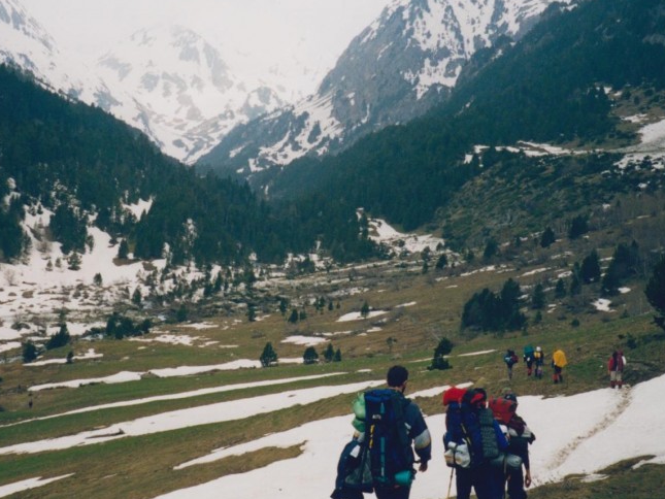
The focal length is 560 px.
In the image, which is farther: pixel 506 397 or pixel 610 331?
pixel 610 331

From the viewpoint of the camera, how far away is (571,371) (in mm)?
28177

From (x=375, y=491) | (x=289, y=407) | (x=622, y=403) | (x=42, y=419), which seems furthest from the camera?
(x=42, y=419)

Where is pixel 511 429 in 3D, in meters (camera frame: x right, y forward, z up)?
(3.91, 12.73, -3.92)

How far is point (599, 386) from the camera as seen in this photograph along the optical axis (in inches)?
972

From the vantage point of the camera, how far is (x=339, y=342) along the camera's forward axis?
250 ft

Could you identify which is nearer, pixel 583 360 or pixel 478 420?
pixel 478 420

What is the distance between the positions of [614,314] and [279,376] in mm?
35920

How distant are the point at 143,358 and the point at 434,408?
59.2 metres

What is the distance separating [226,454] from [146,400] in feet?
83.4

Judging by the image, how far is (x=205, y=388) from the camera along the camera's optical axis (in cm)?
5434

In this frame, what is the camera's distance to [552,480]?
53.7 feet

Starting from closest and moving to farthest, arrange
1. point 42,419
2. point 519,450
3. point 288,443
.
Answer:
point 519,450 → point 288,443 → point 42,419

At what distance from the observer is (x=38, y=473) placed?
33.6 meters

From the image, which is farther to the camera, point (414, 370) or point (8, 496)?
point (414, 370)

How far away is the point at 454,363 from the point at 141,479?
22598 millimetres

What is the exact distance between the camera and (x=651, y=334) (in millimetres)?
31433

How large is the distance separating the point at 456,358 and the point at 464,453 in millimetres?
34538

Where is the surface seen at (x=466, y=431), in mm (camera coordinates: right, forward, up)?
(2625, 11419, -3565)

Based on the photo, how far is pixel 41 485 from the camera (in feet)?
102

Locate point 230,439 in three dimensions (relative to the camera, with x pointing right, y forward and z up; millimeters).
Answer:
(-5720, 31887, -10562)

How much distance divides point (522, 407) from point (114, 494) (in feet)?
61.8

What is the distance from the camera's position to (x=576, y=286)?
72583mm
